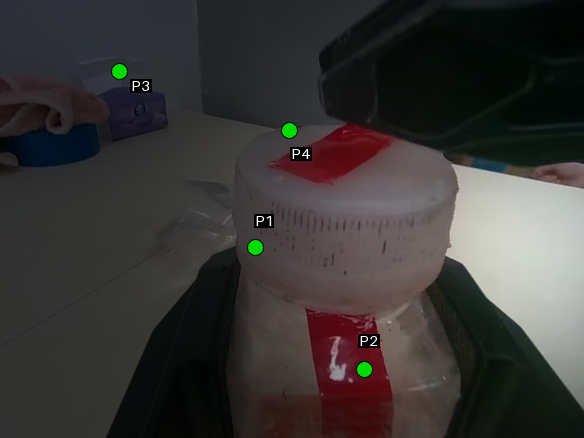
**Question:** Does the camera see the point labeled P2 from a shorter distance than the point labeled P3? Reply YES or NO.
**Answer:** YES.

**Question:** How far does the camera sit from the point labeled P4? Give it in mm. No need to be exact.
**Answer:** It's roughly 81mm from the lens.

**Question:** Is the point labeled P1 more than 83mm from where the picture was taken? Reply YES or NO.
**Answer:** NO.

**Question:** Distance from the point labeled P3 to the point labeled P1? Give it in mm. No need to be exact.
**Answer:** Estimated: 660mm.

